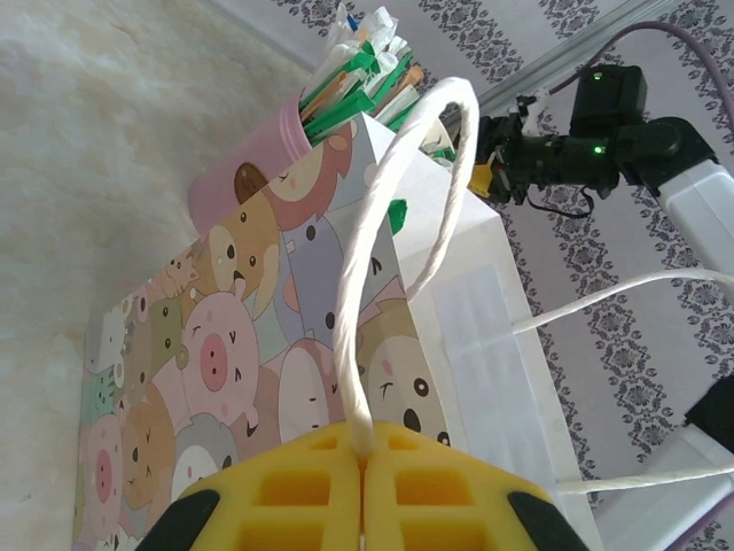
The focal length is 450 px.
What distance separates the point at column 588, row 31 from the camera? From the lens, the point at column 588, row 31 is about 77.9 cm away.
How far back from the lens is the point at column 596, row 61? The camera depth at the point at column 596, row 61 is 78.6 cm.
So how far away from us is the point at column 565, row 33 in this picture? The camera is separated from the point at column 565, row 33 by 78.2 cm.
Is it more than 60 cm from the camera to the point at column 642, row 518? no
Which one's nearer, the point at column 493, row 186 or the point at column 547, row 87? The nearer to the camera, of the point at column 493, row 186 and the point at column 547, row 87, is the point at column 493, row 186.
